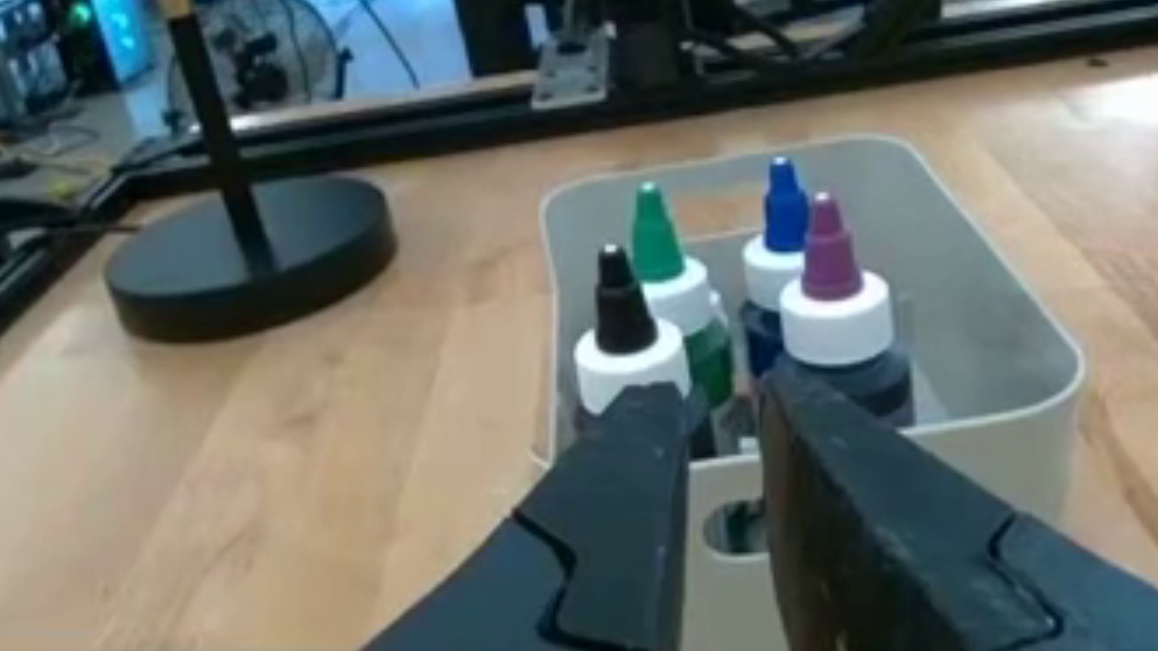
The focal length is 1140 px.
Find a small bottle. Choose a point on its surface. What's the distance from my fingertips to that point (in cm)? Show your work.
Where the fingertips would meet: at (708, 407), depth ≈ 11.0 cm
Small bottle: at (841, 323), depth ≈ 28.1 cm
Forward = object depth - fingertip depth = 28.1 - 11.0 = 17.1 cm
Right of the fingertips ≈ 4.9 cm
Down from the fingertips ≈ 0.9 cm
Total distance = √(forward² + right² + down²) = √(17.1² + 4.9² + 0.9²) = 17.8 cm
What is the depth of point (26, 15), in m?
4.475
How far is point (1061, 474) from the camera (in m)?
0.274
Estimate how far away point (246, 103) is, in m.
3.326
